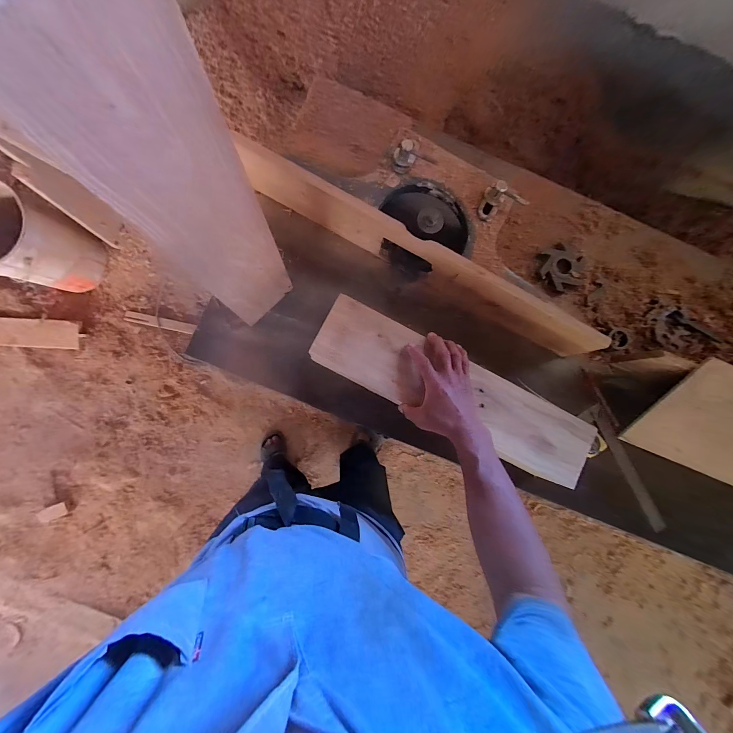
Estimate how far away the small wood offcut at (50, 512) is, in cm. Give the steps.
Endpoints: (36, 519), (67, 507)
True size ~ 13.1 cm
Size in the image = sqrt((67 - 36)**2 + (519 - 507)**2) = 33 px
Focal length ~ 320 px
Distance from the camera = focal length * true size / size in the image = 320 * 13.1 / 33 = 127.0 cm
